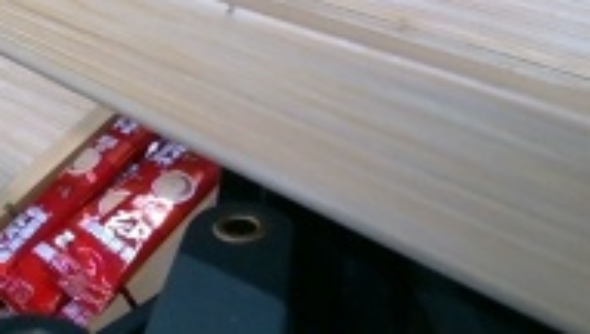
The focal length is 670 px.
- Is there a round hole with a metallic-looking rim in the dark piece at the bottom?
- Yes, there is.
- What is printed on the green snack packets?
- The packets are red, not green.
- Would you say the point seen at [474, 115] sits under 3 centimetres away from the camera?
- No.
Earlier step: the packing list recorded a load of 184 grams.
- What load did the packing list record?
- The packing list recorded a load of 184 grams.
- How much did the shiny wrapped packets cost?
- I can't tell their price from the photo.
